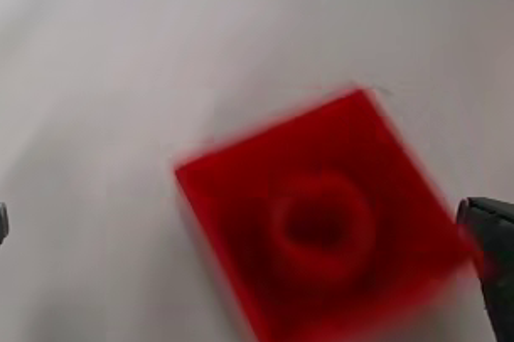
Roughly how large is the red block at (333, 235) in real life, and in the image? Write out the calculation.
True size ≈ 3.6 cm
Edges: (277, 123), (379, 328)
Apparent size = sqrt((379 - 277)^2 + (328 - 123)^2) = 229 px
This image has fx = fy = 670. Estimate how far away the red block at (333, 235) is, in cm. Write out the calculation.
Depth = focal length * true size / apparent size = 670 * 3.6 / 229 = 10.5 cm
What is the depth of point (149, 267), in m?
0.118
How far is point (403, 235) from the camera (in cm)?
10.0
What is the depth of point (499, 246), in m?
0.089
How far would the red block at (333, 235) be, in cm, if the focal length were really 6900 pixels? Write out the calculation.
Depth = focal length * true size / apparent size = 6900 * 3.6 / 229 = 108.5 cm
